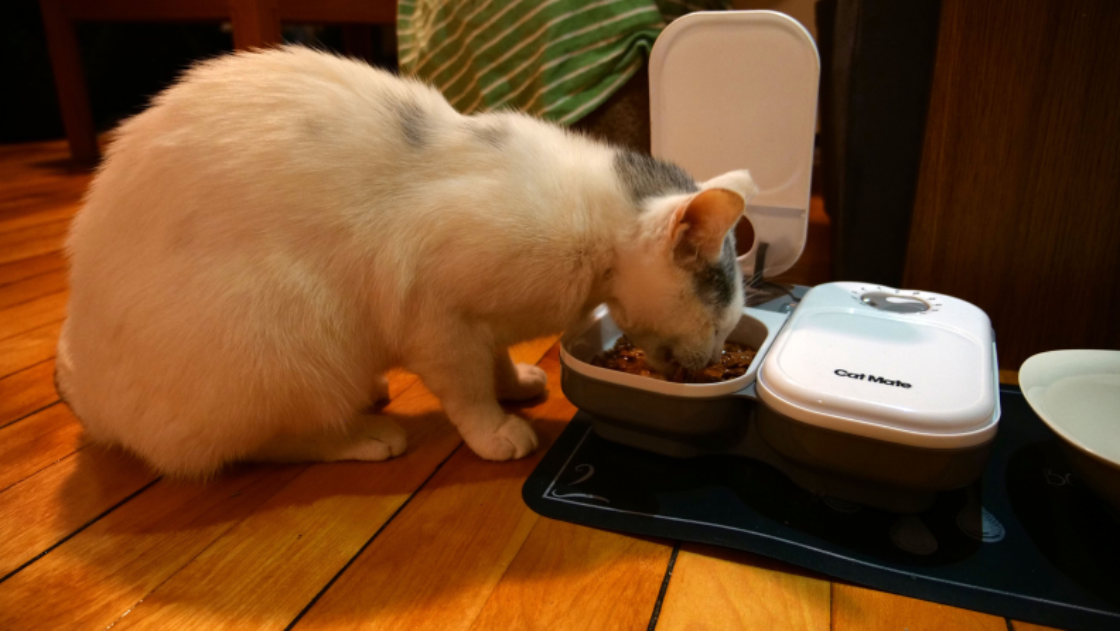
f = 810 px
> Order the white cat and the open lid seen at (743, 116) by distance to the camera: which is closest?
white cat
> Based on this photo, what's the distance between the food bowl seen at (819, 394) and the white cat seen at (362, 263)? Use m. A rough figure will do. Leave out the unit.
0.29
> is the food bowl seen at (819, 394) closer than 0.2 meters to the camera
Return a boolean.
False
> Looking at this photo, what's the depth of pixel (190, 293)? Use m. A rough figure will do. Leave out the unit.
0.49
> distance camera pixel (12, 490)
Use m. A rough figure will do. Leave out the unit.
0.53
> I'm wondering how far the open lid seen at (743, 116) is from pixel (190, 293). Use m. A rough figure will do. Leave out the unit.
0.46
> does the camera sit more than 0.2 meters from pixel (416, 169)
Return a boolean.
True
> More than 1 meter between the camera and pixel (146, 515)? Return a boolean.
False
